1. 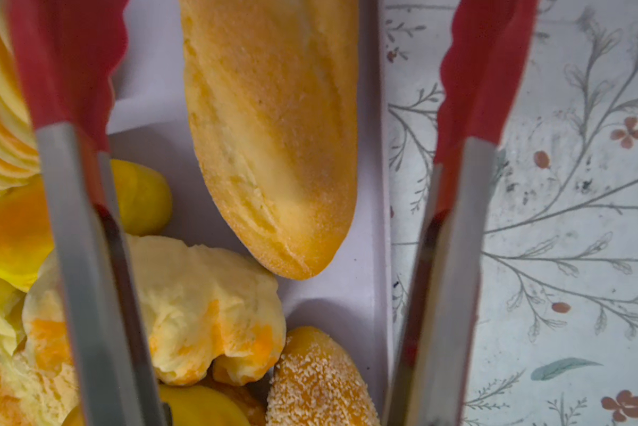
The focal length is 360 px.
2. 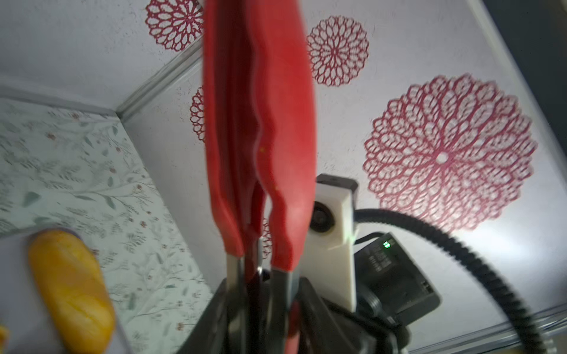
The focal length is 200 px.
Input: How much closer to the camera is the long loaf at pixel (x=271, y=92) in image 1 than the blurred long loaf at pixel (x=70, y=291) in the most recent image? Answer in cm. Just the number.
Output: 17.4
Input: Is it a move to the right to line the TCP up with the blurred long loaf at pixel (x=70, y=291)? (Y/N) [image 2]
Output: N
